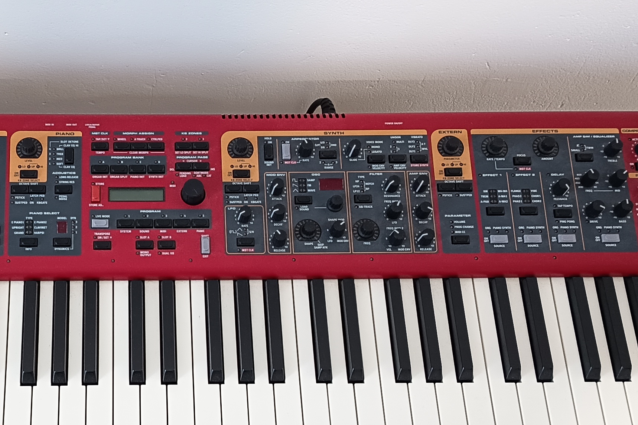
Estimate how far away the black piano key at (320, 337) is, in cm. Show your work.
Endpoints: (316, 278), (324, 383)
Real size ~ 9.4 cm
Apparent size = sqrt((324 - 316)**2 + (383 - 278)**2) = 105 px
Focal length ~ 1030 px
Distance from the camera = focal length * real size / apparent size = 1030 * 9.4 / 105 = 92.2 cm
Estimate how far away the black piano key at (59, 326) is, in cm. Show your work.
Endpoints: (61, 279), (58, 386)
Real size ~ 9.4 cm
Apparent size = sqrt((61 - 58)**2 + (386 - 279)**2) = 107 px
Distance from the camera = focal length * real size / apparent size = 1030 * 9.4 / 107 = 90.5 cm
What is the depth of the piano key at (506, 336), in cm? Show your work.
Endpoints: (496, 277), (514, 382)
Real size ~ 9.6 cm
Apparent size = sqrt((514 - 496)**2 + (382 - 277)**2) = 107 px
Distance from the camera = focal length * real size / apparent size = 1030 * 9.6 / 107 = 92.4 cm
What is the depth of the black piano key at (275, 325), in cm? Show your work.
Endpoints: (271, 278), (276, 383)
Real size ~ 9.3 cm
Apparent size = sqrt((276 - 271)**2 + (383 - 278)**2) = 105 px
Distance from the camera = focal length * real size / apparent size = 1030 * 9.3 / 105 = 91.2 cm
